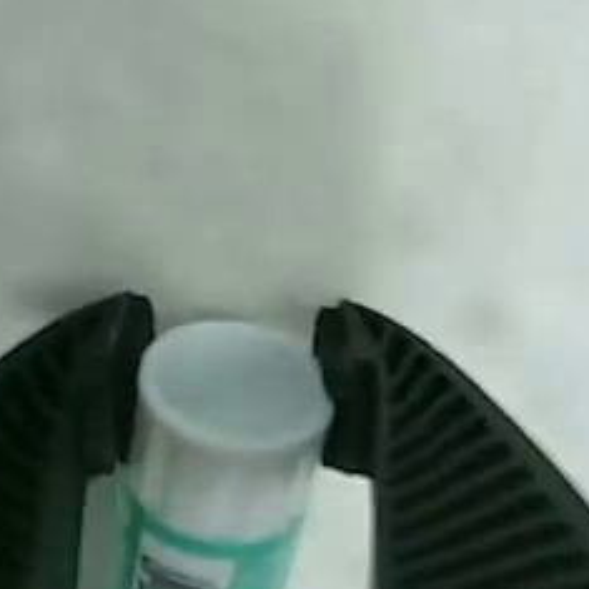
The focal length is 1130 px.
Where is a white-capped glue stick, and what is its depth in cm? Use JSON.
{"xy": [234, 409], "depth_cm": 12.3}
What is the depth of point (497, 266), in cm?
14.4
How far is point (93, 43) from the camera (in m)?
0.132
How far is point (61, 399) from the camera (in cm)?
11.3
